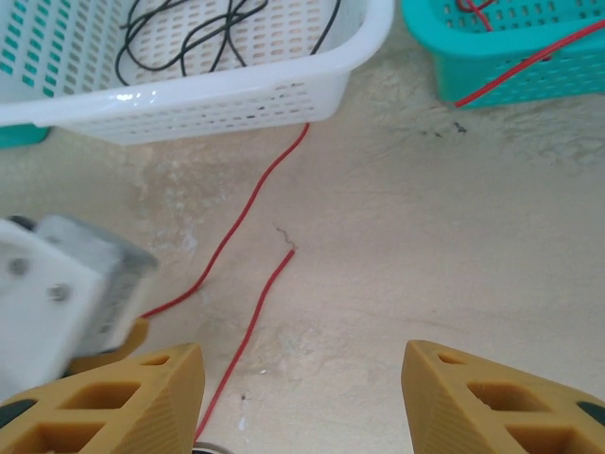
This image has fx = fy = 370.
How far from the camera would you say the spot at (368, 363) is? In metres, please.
0.236 metres.
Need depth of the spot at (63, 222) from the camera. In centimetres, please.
12.6 centimetres.
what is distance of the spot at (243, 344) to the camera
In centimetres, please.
25.3 centimetres.
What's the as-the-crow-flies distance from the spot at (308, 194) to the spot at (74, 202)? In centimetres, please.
20.3 centimetres.
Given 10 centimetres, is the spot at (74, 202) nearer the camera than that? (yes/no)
No.
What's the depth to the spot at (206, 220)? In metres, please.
0.287 metres.
